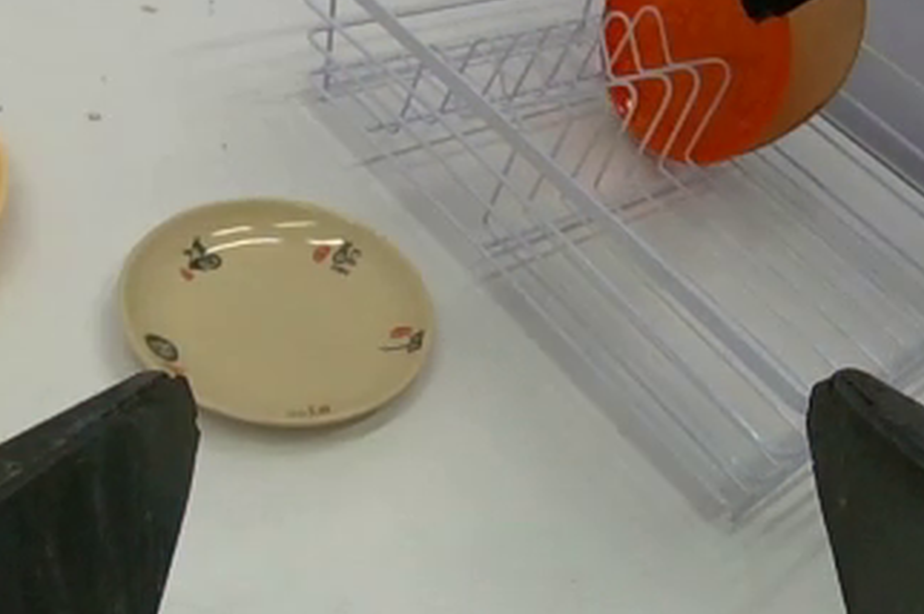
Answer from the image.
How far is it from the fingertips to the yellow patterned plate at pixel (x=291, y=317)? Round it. 42 centimeters.
